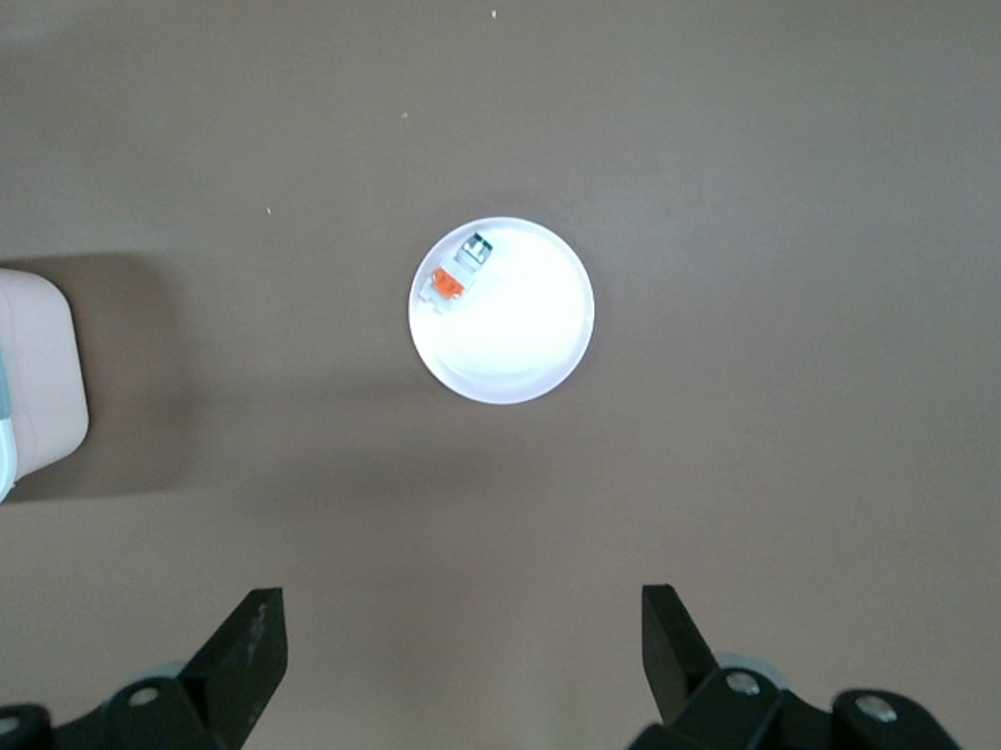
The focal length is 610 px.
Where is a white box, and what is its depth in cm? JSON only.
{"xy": [43, 402], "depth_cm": 55.8}
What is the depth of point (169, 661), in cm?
68.1
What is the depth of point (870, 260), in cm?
60.4
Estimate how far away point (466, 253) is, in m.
0.587
